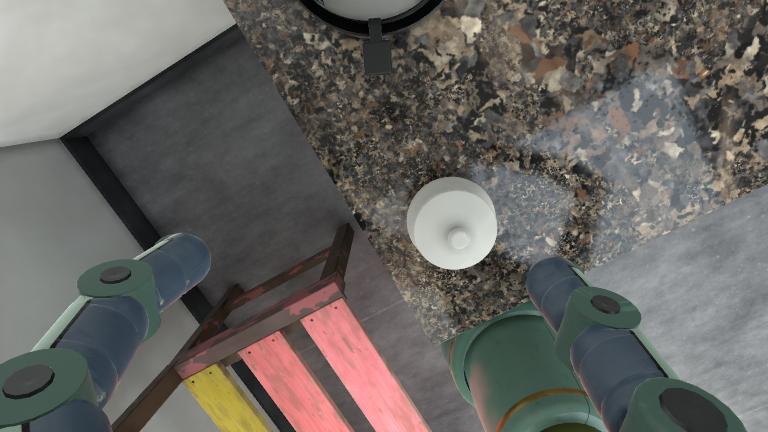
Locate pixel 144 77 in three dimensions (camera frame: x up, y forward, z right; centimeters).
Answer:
(36.6, 120.0, -63.2)

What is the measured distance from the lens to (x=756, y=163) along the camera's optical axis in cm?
47.4

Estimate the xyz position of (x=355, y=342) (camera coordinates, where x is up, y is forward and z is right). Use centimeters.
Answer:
(-28.8, 103.3, -6.5)

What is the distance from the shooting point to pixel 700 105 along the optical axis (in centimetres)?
45.8

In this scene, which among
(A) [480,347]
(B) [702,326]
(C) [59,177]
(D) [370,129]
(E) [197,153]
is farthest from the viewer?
(B) [702,326]

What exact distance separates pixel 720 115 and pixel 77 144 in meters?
1.51

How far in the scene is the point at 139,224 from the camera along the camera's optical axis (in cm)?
139.8

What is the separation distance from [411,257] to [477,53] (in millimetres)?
223

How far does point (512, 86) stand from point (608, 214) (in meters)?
0.17

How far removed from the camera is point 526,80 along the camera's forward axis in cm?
45.3

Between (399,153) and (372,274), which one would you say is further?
(372,274)

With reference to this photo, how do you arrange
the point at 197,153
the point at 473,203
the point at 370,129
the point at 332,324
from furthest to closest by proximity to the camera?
1. the point at 197,153
2. the point at 332,324
3. the point at 370,129
4. the point at 473,203

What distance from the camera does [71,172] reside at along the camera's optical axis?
1262 mm

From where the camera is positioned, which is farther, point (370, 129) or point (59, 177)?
point (59, 177)

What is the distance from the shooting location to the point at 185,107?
135.3 cm

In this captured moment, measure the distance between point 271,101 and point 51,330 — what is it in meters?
1.36

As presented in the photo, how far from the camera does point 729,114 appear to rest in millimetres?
460

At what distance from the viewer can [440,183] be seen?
0.44 m

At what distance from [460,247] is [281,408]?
865 mm

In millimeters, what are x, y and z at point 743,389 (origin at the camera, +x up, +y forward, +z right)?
(-612, 1602, 1268)

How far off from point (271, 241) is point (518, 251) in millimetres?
1092

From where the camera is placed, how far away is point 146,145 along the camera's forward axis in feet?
4.54

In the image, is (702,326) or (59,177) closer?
(59,177)
